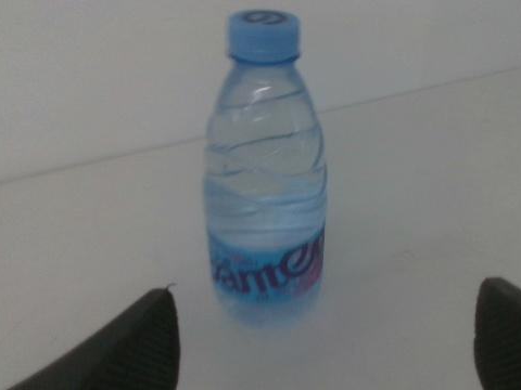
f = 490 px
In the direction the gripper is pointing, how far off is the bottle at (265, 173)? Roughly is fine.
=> 12 cm
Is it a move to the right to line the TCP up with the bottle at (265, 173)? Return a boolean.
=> False
